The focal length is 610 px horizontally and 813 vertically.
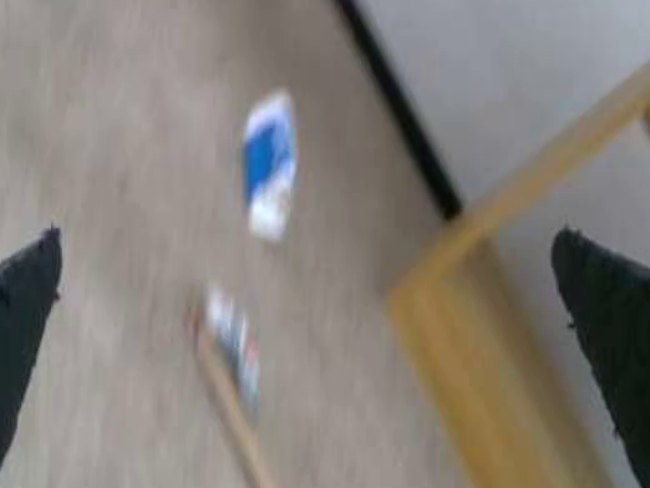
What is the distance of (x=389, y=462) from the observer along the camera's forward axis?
706 mm

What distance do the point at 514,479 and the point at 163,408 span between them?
57.8 cm

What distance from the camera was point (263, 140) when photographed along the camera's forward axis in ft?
2.38

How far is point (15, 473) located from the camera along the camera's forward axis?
35.8 cm

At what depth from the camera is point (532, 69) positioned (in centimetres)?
123.8

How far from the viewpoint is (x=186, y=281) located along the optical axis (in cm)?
55.6

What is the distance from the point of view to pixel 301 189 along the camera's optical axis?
0.81m

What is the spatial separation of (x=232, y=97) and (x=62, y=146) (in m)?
0.29

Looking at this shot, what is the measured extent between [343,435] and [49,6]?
445mm

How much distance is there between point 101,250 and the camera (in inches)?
19.28

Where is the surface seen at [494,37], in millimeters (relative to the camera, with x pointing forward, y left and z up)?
(1251, -334, 307)

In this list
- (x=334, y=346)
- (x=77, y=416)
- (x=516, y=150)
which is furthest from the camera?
(x=516, y=150)

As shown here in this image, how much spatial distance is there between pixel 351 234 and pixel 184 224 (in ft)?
1.11

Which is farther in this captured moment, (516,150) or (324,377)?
(516,150)

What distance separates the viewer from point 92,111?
552mm

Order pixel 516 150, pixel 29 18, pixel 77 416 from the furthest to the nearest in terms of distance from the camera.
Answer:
pixel 516 150, pixel 29 18, pixel 77 416

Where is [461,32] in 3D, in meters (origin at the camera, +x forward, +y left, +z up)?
(1.272, -0.273, 0.321)

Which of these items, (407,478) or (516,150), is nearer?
(407,478)

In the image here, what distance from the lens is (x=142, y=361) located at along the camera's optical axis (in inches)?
18.77

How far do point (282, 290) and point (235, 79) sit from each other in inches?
9.74

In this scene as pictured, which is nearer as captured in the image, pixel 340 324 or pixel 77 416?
pixel 77 416

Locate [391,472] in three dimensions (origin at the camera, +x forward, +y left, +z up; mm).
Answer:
(702, -74, -198)

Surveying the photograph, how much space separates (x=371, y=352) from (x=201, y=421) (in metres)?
0.32
